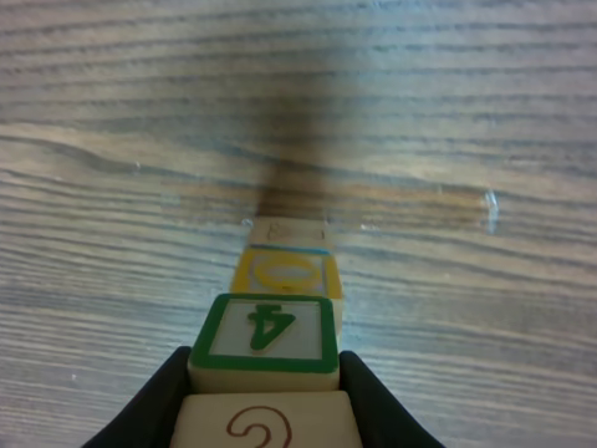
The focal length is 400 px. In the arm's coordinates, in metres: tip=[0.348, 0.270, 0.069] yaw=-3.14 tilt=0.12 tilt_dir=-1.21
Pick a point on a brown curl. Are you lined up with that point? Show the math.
Brown curl: at (263, 422)
Where the gripper would land: (287, 251)
Gap right in the image ~ -0.002 m
Gap up in the image ~ 0.008 m (measured in the arm's xy plane; from this camera angle, the point appears below the landing spot)
Image right, in the arm's axes = (cos(yaw), sin(yaw)) = (cos(-3.14), sin(-3.14)) = (-1.000, -0.002)
Image up, in the arm's axes = (-sin(yaw), cos(yaw)) = (0.002, -1.000)
Move = gap right * image right + gap up * image up = -0.002 * (-1.000, -0.002) + 0.008 * (0.002, -1.000) = (0.002, -0.008) m
New position = tip + move = (0.348, 0.270) + (0.002, -0.008) = (0.350, 0.262) m
Distance to move = sqrt(0.002**2 + (-0.008)**2) = 0.008 m
Lined up (within 0.02 m)? 0.008 < 0.02, so yes
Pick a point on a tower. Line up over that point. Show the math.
Tower: at (285, 270)
Where the gripper would land: (287, 251)
Gap right in the image ~ 0.000 m
Gap up in the image ~ 0.009 m (measured in the arm's xy plane; from this camera angle, the point appears below the landing spot)
Image right, in the arm's axes = (cos(yaw), sin(yaw)) = (cos(-3.14), sin(-3.14)) = (-1.000, -0.002)
Image up, in the arm's axes = (-sin(yaw), cos(yaw)) = (0.002, -1.000)
Move = gap right * image right + gap up * image up = 0.000 * (-1.000, -0.002) + 0.009 * (0.002, -1.000) = (0.000, -0.009) m
New position = tip + move = (0.348, 0.270) + (0.000, -0.009) = (0.348, 0.261) m
Distance to move = sqrt(0.000**2 + (-0.009)**2) = 0.009 m
Lined up to begin with (within 0.02 m)? 0.009 < 0.02, so yes
